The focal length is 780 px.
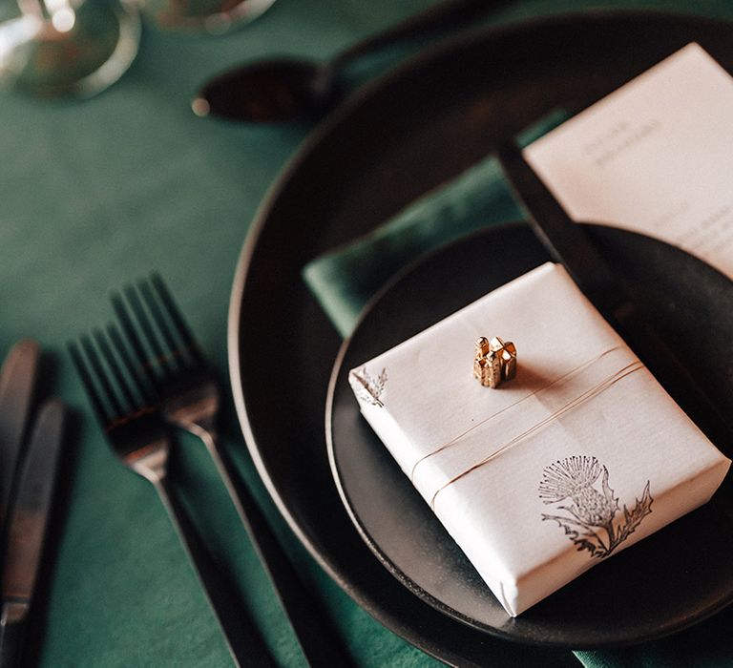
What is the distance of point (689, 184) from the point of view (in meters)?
0.47

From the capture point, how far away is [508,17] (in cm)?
63

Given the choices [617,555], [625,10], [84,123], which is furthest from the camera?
[84,123]

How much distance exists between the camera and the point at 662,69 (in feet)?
1.65

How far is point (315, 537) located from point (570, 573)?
0.43 feet

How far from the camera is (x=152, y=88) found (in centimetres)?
66

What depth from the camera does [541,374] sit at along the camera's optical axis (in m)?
0.36

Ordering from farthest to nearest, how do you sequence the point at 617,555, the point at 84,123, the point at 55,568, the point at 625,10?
1. the point at 84,123
2. the point at 625,10
3. the point at 55,568
4. the point at 617,555

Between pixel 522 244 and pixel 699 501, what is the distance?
0.57 ft

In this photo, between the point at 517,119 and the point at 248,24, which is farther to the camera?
the point at 248,24

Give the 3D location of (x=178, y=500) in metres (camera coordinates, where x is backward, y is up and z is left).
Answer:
(-0.46, -0.10, 0.11)

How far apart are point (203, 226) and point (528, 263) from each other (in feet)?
0.86

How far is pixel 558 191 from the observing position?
1.58 ft

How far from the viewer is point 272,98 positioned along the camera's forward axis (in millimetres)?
610

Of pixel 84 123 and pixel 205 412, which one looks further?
pixel 84 123

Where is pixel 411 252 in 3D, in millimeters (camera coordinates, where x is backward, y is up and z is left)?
(-495, 52, -29)

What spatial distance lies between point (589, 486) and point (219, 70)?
490mm

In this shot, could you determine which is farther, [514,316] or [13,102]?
[13,102]

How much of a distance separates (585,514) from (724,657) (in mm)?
100

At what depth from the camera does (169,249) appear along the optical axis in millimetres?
584

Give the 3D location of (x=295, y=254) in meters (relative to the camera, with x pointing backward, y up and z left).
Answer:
(-0.52, 0.05, 0.05)

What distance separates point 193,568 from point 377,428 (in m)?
0.15

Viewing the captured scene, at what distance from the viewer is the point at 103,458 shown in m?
0.50
